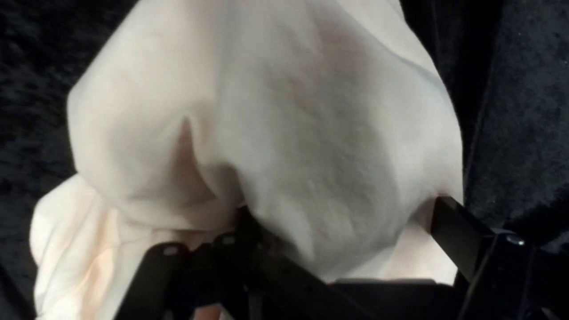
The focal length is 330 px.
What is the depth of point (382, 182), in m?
0.133
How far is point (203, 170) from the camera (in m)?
0.128
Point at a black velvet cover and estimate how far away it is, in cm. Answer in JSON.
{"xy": [496, 41], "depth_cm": 18.4}
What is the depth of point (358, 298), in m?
0.088
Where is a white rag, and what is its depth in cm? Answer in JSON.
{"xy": [265, 103], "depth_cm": 12.9}
